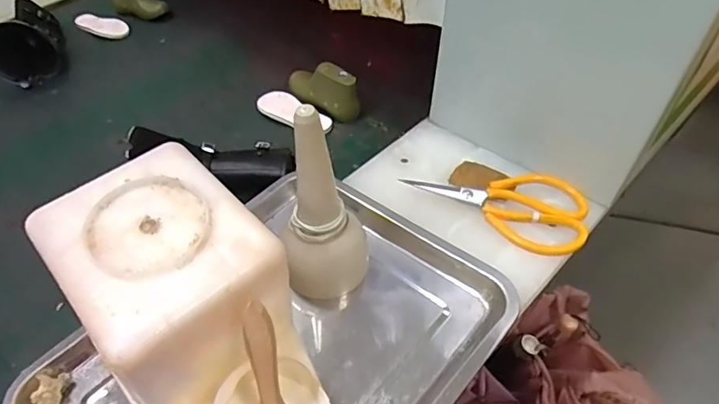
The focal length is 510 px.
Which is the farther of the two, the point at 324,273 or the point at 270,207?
the point at 270,207

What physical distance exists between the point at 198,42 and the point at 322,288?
636 mm

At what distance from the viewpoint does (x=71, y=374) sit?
43.0 centimetres

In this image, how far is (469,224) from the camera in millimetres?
566

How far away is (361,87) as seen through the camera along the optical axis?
34.89 inches

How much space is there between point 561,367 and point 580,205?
2.377 ft

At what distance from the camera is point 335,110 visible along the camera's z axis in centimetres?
75.5

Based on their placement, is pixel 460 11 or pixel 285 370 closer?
pixel 285 370

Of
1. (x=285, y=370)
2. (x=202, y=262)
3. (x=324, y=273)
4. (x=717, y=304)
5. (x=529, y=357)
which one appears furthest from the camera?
(x=717, y=304)

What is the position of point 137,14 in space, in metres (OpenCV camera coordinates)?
(-0.452, -0.381, 0.986)

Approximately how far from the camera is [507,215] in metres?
0.568

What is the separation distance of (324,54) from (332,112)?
6.16 inches

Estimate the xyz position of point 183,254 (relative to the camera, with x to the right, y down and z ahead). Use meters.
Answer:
(-0.116, 0.035, 0.321)

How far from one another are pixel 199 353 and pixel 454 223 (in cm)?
32.9

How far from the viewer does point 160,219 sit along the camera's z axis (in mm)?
338

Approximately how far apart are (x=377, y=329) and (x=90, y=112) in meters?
0.598

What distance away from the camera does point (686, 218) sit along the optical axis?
163.5 centimetres

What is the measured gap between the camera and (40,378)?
412 millimetres

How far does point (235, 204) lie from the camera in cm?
35.4

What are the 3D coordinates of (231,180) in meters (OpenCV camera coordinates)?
(-0.157, -0.026, 0.605)

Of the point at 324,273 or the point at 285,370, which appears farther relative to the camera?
the point at 324,273

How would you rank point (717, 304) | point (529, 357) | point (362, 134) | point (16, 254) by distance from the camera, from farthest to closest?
point (717, 304) > point (529, 357) > point (362, 134) > point (16, 254)
